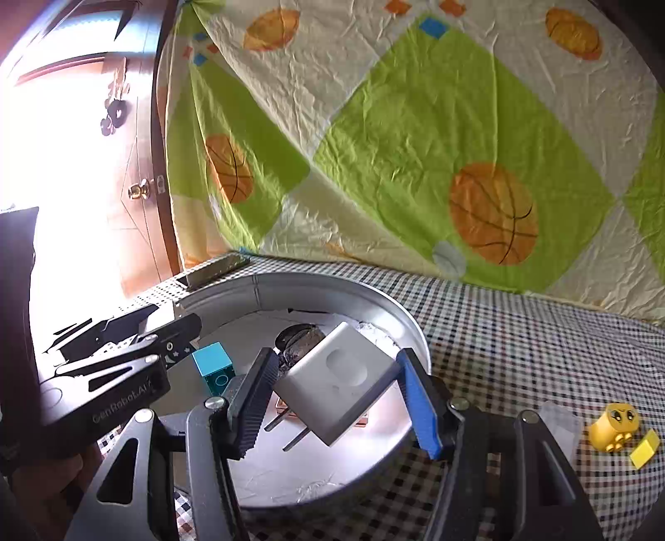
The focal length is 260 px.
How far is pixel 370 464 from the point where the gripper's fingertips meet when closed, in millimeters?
93

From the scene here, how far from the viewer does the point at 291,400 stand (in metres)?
0.10

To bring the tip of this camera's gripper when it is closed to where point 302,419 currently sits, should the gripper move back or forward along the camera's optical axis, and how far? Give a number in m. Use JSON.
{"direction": "back", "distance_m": 0.037}

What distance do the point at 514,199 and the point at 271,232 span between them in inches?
17.71

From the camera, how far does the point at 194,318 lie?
0.16 m

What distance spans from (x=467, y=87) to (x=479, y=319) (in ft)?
1.10

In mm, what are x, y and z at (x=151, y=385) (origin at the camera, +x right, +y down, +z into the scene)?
(-85, 46, 89)

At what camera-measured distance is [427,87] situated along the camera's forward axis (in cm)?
26.9

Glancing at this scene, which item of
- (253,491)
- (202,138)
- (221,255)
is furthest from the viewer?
(221,255)

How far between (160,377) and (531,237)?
0.46m

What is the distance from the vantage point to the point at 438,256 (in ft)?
1.34

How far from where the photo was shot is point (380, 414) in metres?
0.18

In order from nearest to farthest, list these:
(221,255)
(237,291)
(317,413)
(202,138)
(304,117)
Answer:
1. (317,413)
2. (237,291)
3. (304,117)
4. (202,138)
5. (221,255)

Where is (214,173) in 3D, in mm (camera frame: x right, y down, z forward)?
(-272, -253, 487)

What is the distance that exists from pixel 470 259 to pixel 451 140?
0.632ft

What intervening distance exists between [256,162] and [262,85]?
164 millimetres

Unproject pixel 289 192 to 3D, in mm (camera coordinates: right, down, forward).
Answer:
(-88, -179, 461)

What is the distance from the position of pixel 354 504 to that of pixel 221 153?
60.2 centimetres

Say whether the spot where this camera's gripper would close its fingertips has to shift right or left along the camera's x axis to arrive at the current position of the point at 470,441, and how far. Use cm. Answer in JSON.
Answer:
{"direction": "right", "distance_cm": 3.5}

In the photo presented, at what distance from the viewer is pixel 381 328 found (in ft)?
0.88

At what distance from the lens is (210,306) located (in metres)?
0.29

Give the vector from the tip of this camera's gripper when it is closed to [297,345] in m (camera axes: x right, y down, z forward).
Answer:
(-0.034, 0.014, 0.084)

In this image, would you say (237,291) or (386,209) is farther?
(386,209)

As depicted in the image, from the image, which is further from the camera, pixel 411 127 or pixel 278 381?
pixel 411 127

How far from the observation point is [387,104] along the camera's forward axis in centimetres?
30.6

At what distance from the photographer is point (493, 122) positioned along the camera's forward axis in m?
0.25

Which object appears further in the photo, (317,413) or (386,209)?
(386,209)
